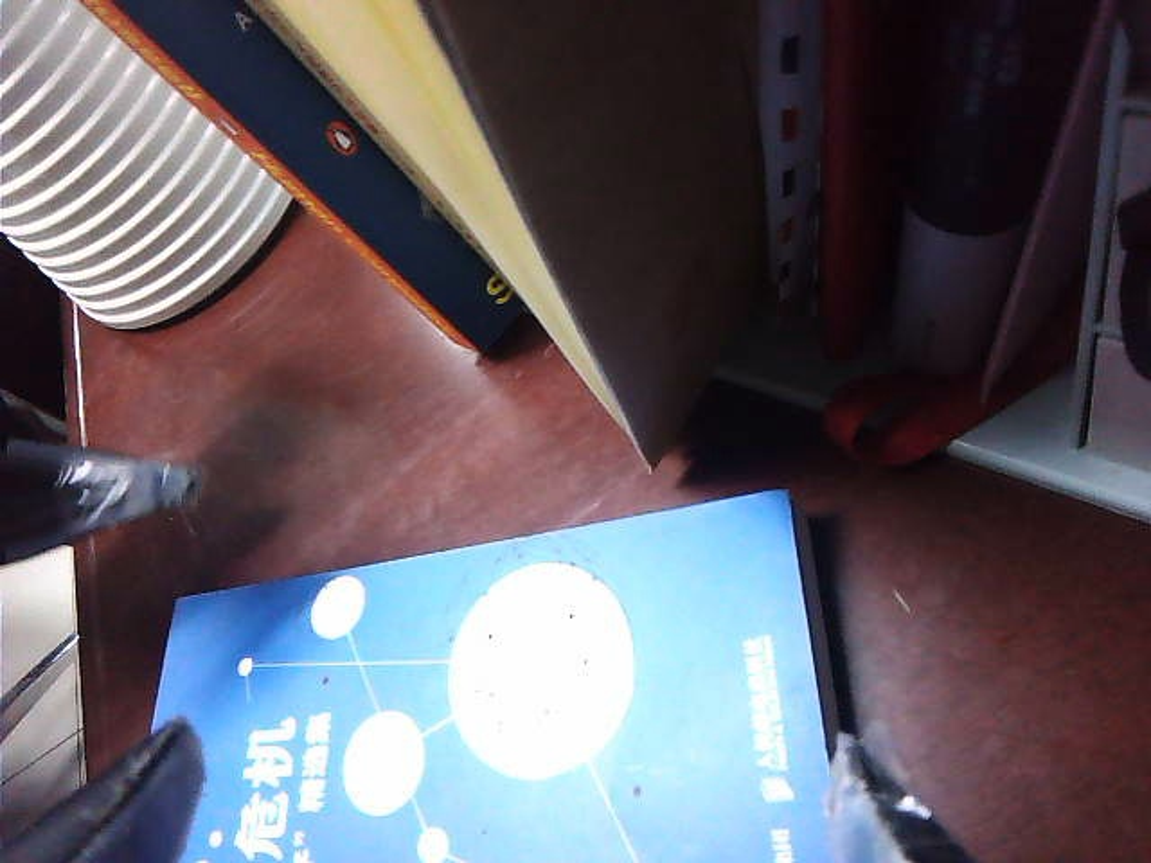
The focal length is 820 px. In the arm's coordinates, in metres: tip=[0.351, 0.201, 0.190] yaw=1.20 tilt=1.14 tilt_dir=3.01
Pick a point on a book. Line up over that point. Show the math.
Book: at (605, 691)
Where the gripper would land: (787, 836)
Offset right in the picture ≈ -0.047 m
Offset up in the picture ≈ 0.035 m
Picture right, in the arm's axes = (cos(yaw), sin(yaw)) = (cos(1.20), sin(1.20)) = (0.362, 0.932)
Picture up, in the arm's axes = (-sin(yaw), cos(yaw)) = (-0.932, 0.362)
Move = offset right × picture right + offset up × picture up = -0.047 × (0.362, 0.932) + 0.035 × (-0.932, 0.362) = (-0.050, -0.031) m
Goal = tip + move = (0.351, 0.201) + (-0.050, -0.031) = (0.301, 0.170) m
Length of the move = √((-0.050)² + (-0.031)²) = 0.059 m
Lined up to begin with (within 0.02 m)? 0.059 ≥ 0.02, so no
